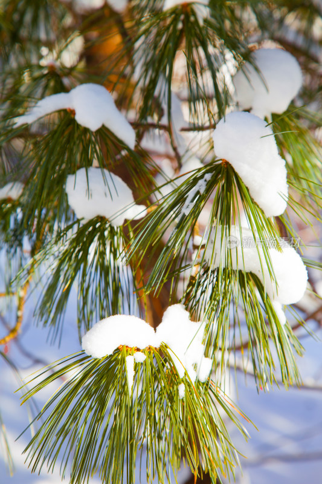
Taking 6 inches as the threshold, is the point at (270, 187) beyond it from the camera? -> Yes
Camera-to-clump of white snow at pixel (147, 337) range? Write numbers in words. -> Sixteen inches
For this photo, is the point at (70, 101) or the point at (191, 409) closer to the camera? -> The point at (191, 409)
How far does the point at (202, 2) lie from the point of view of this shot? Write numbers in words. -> Nineteen inches
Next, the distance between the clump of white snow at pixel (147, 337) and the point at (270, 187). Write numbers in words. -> Six inches
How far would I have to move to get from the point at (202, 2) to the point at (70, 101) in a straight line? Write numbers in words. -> Six inches
